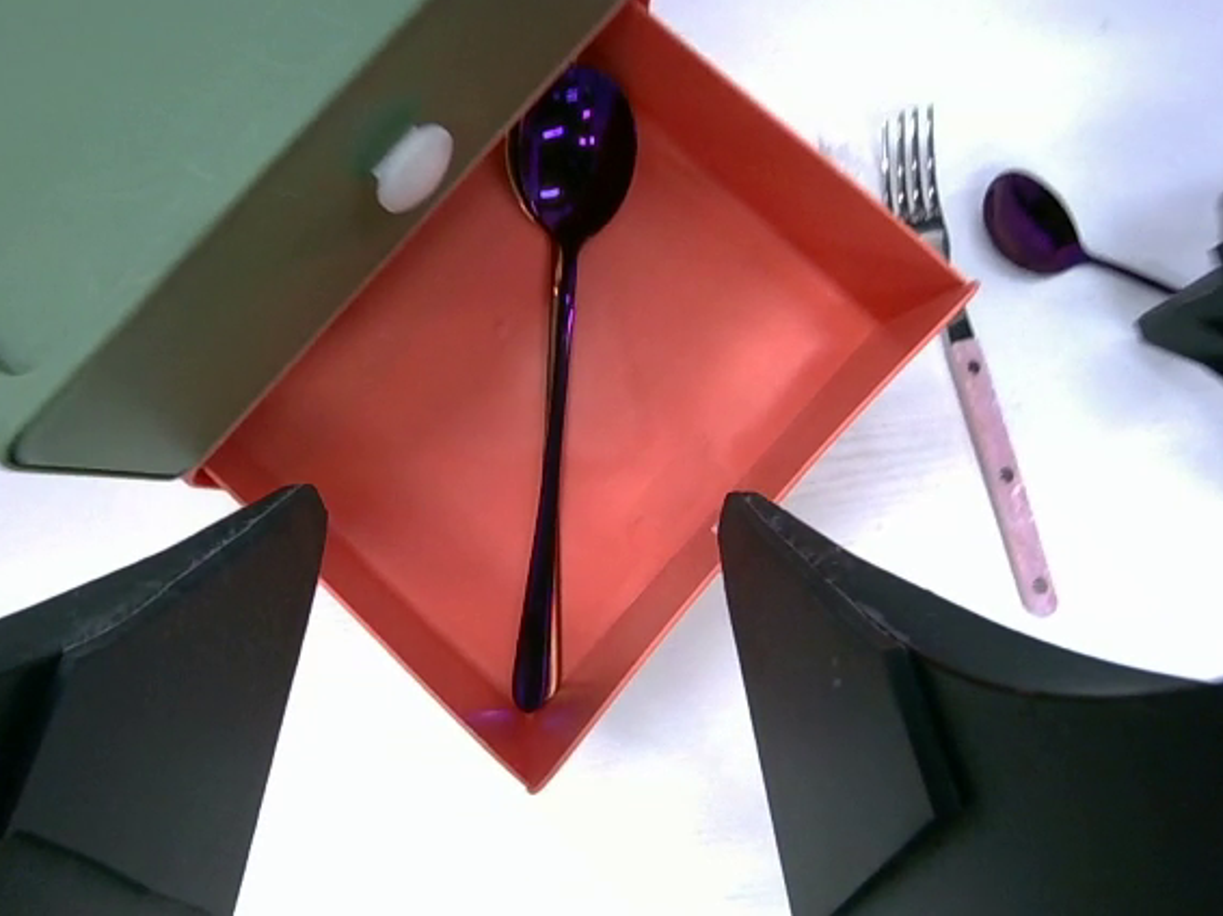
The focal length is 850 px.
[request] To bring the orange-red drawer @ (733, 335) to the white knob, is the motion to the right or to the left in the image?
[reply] left
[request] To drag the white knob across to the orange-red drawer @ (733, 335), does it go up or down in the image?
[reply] down
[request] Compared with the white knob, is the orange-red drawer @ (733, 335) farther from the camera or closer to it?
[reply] farther
